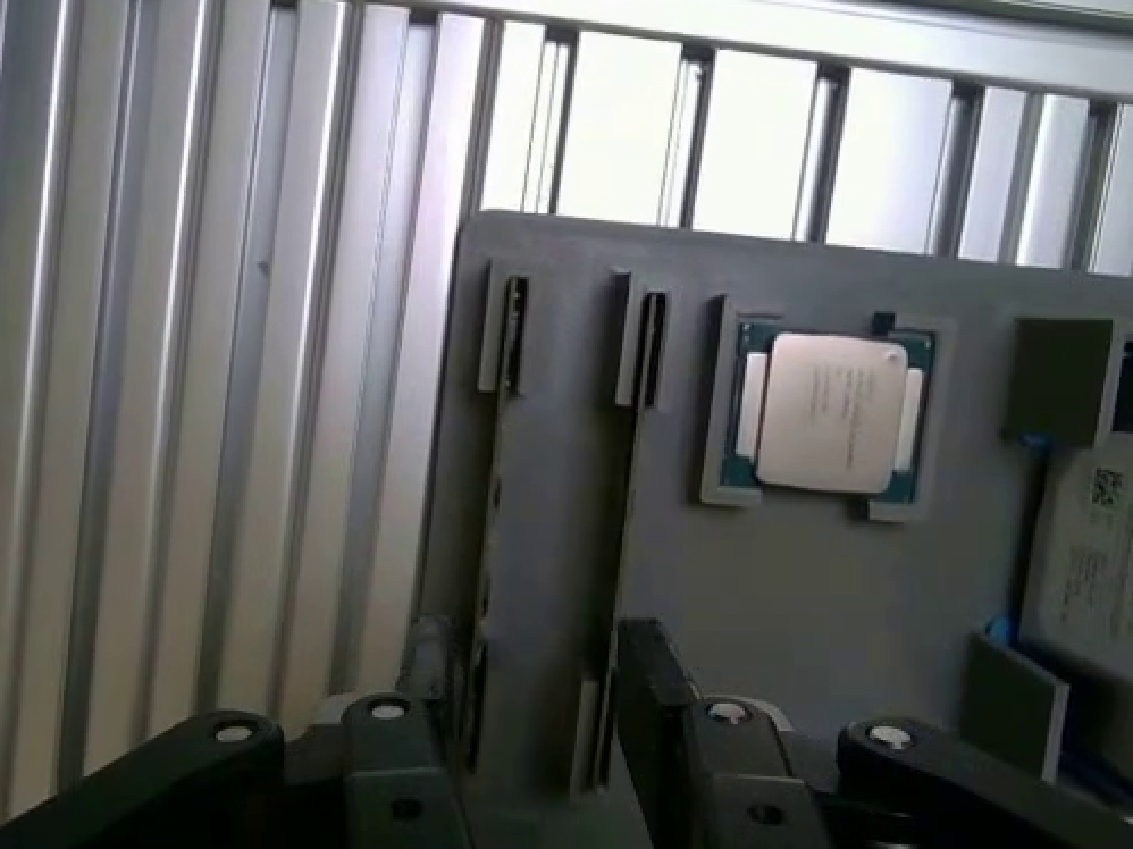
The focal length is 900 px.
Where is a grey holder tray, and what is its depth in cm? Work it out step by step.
Pixel: (816, 604)
Endpoints: (428, 537), (1013, 599)
Apparent size = √((1013 − 428)² + (599 − 537)²) = 588 px
Real size ≈ 17.1 cm
Depth = focal length × real size / apparent size = 900 × 17.1 / 588 = 26.2 cm
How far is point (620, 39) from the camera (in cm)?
25.4
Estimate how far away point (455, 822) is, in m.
0.08
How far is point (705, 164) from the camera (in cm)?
25.6
